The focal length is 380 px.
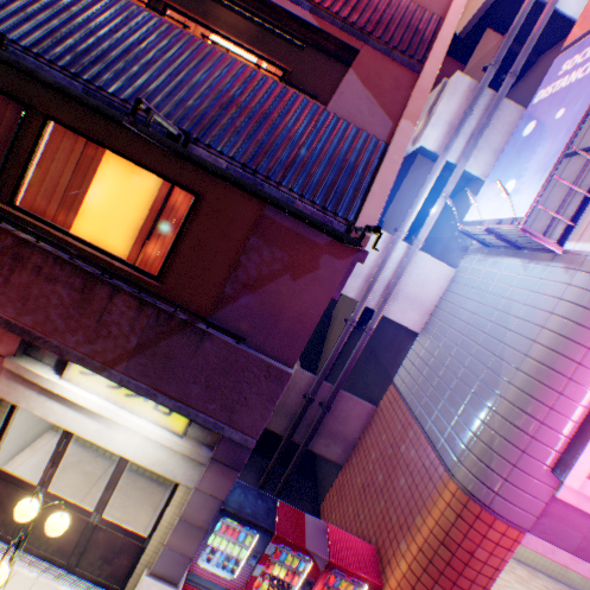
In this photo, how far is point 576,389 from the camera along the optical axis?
6.00 meters

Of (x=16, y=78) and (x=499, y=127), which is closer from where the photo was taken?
(x=16, y=78)

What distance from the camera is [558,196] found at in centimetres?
771

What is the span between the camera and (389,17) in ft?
21.9

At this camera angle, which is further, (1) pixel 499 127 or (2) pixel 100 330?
(1) pixel 499 127

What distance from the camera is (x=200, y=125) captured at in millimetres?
4834

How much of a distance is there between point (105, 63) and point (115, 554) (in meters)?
7.77

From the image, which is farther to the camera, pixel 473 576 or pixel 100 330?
pixel 473 576

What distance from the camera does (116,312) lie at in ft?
16.3

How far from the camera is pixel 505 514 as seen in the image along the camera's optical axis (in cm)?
633

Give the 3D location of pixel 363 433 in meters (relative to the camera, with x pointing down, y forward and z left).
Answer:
(4.06, 11.33, -2.02)

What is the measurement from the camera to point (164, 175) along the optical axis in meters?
5.96

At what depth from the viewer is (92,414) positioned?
6159mm

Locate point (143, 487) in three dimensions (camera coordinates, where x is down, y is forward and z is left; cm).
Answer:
(457, 934, 362)

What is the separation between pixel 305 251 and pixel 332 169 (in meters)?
1.23

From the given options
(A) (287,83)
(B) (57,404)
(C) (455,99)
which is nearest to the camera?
(A) (287,83)

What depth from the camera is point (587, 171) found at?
7.21m

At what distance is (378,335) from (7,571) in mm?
11765

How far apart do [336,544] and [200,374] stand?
5.01 metres

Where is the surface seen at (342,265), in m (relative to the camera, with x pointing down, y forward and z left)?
(-0.40, 4.95, -0.62)

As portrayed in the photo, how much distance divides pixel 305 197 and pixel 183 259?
96.7 inches

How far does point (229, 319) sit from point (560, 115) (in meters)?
7.51

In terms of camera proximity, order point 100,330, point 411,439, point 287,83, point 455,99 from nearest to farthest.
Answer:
point 100,330 → point 287,83 → point 411,439 → point 455,99
